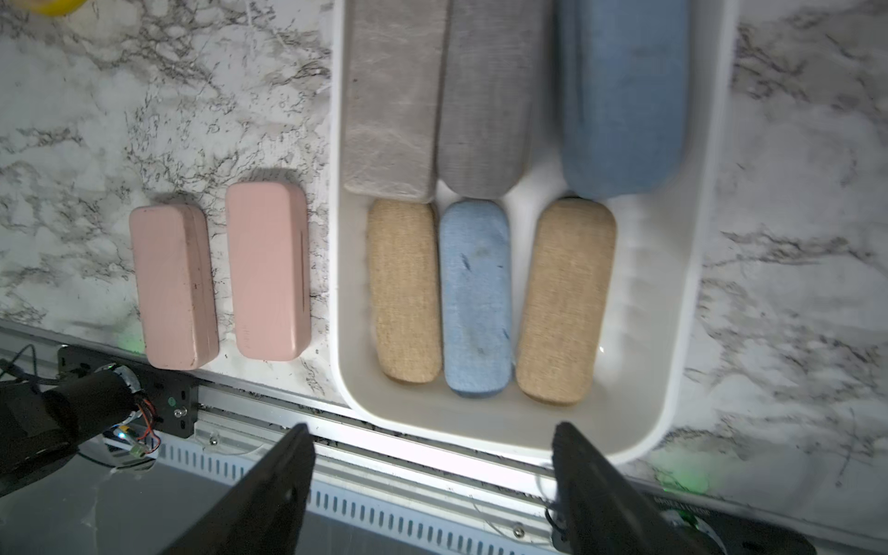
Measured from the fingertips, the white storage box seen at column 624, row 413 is 214 mm away.
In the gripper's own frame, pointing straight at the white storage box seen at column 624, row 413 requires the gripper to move down.
